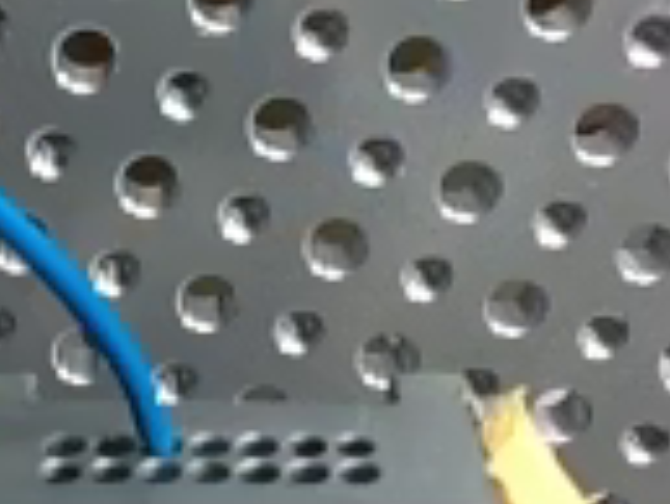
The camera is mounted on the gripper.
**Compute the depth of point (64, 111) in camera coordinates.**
20.9 cm

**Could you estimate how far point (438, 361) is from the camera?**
23.3 cm

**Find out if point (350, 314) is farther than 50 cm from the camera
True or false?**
false

